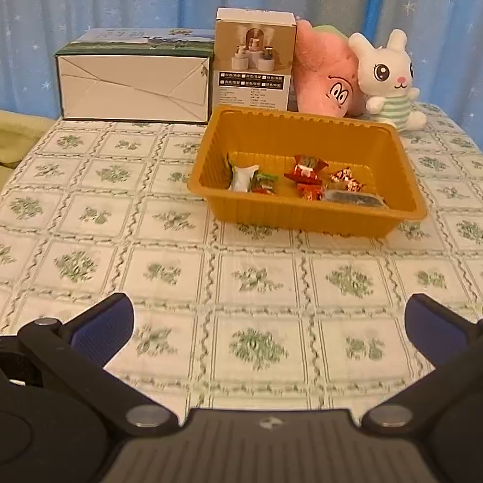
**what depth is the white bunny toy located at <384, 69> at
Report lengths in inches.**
26.6 inches from the camera.

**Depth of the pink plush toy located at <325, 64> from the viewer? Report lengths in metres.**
Looks like 0.707 metres.

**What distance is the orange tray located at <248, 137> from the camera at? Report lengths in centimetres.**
The depth is 62.4 centimetres.

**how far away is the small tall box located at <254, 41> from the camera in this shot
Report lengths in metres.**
Maybe 0.657 metres.

